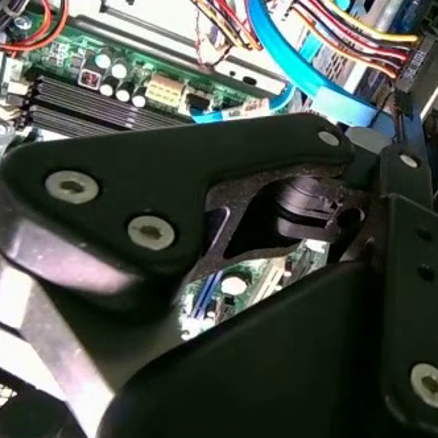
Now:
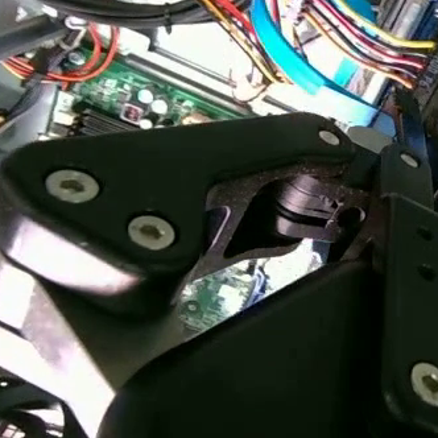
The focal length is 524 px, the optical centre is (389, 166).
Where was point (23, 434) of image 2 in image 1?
[12, 392]
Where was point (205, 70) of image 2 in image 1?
[162, 30]
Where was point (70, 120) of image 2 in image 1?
[24, 90]
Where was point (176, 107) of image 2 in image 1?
[135, 70]
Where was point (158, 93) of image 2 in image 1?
[116, 56]
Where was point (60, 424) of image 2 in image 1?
hidden
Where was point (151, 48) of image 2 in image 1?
[102, 9]
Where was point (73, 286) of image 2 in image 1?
on the gripper
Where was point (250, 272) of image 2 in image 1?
hidden
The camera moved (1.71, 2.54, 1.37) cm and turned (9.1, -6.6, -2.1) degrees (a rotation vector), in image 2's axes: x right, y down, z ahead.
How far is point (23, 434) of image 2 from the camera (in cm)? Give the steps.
Same point in image 1: (12, 392)
Lens distortion: too large to triangulate
Estimated depth ≈ 33.6 cm
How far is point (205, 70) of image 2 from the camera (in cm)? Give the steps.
Same point in image 1: (162, 30)
Lens distortion: small
Without the rotation = (162, 30) rotated by (-9.1, 6.6, 2.1) degrees = (239, 113)
Parallax in y = 113 - 70 = 43 px
Pixels from centre = 113 - 166 = -53 px
Depth = (focal length * move down - pixels from centre * move ahead) / parallax = (524 * 2.54 - (-53) * 1.37) / 43 = (1330.96 - (-72.61)) / 43 = 1403.57 / 43 = 32.6 cm
